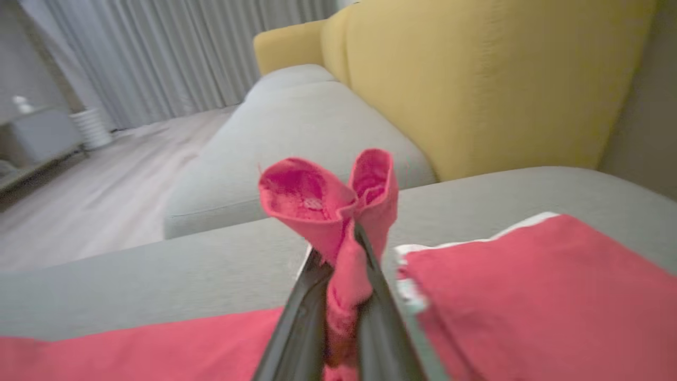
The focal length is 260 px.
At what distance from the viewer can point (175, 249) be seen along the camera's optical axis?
1.048 feet

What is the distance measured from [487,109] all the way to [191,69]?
361.1cm

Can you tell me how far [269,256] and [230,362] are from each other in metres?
0.12

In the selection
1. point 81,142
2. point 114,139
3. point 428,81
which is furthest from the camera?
point 114,139

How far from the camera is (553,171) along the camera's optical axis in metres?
0.36

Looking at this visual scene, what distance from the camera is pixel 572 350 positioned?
11.8cm

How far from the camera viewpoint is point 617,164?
460 mm

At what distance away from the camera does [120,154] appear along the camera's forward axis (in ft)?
7.32

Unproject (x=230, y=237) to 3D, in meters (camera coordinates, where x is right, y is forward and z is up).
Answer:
(-0.134, 0.322, -0.033)

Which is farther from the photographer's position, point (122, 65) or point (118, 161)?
point (122, 65)

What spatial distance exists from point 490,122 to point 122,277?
1.802ft

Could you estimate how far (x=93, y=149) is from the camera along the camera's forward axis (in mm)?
2579

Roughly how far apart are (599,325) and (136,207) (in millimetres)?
1654

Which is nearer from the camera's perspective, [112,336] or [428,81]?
[112,336]

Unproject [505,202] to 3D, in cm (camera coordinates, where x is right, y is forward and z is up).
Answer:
(19.0, 29.5, 1.0)

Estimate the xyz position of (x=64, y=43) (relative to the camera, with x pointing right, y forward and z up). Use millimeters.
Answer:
(-2967, 2608, 1813)

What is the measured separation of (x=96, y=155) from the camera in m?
2.35

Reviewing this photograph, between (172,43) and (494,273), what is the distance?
3.85m

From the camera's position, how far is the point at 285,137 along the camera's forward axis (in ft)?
2.06

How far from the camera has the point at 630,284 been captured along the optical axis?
0.507 ft

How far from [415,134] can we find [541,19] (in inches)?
11.80

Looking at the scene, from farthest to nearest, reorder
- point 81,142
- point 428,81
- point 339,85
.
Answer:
point 81,142 → point 339,85 → point 428,81

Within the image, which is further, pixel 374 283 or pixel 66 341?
pixel 66 341
